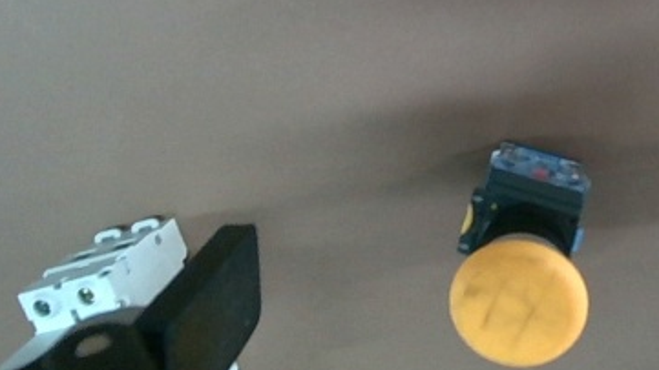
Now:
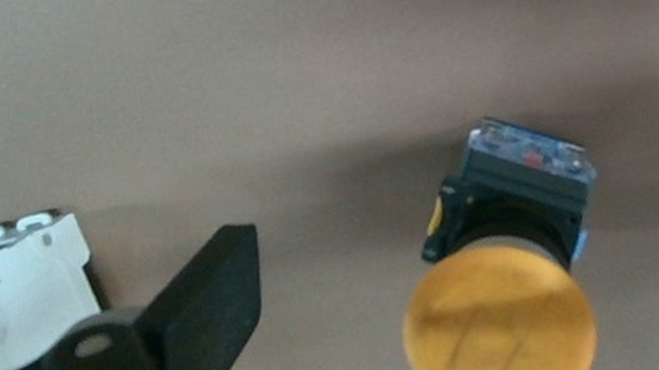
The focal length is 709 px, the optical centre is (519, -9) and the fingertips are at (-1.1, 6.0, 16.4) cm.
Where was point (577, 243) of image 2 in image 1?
[575, 238]
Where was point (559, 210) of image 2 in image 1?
[561, 213]
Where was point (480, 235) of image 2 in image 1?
[503, 232]
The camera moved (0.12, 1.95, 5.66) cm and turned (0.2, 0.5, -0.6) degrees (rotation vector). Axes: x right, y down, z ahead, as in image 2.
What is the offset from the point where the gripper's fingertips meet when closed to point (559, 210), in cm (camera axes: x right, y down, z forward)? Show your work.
Same point in image 1: (561, 213)
Lens distortion: small
Corrected for the turn = (561, 213) rotated by (-0.2, -0.5, 0.6) degrees = (552, 216)
Shift in x = 552 - 559 = -7 px, too small to triangulate
Depth: about 18.1 cm
Right of the camera = (x - centre x) * depth / focal length = (559 - 519) * 18.1 / 709 = 1.0 cm
Down from the camera = (y - centre y) * depth / focal length = (210 - (-9)) * 18.1 / 709 = 5.6 cm
Offset = (right, down, depth) - fingertips = (1.0, 5.6, 18.1) - (-1.1, 6.0, 16.4) = (2.1, -0.4, 1.7) cm
Between the fingers? no
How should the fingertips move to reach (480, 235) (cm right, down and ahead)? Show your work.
Same point in image 1: (503, 232)
Lens distortion: small
Corrected for the turn = (503, 232) rotated by (-0.2, -0.5, 0.6) degrees = (494, 235)
Shift in x = 494 - 480 = 14 px
Pixels from centre = 494 - 519 = -25 px
Depth = (focal length * move right - pixels from centre * move ahead) / shift = (709 * 0.12 - (-25) * 5.66) / 14 = (85.08 - (-141.5)) / 14 = 226.58 / 14 = 16.2 cm
Right of the camera = (x - centre x) * depth / focal length = (480 - 519) * 16.2 / 709 = -0.9 cm
Down from the camera = (y - centre y) * depth / focal length = (235 - (-9)) * 16.2 / 709 = 5.6 cm
Offset = (right, down, depth) - fingertips = (-0.9, 5.6, 16.2) - (-1.1, 6.0, 16.4) = (0.2, -0.4, -0.2) cm
Between the fingers? yes
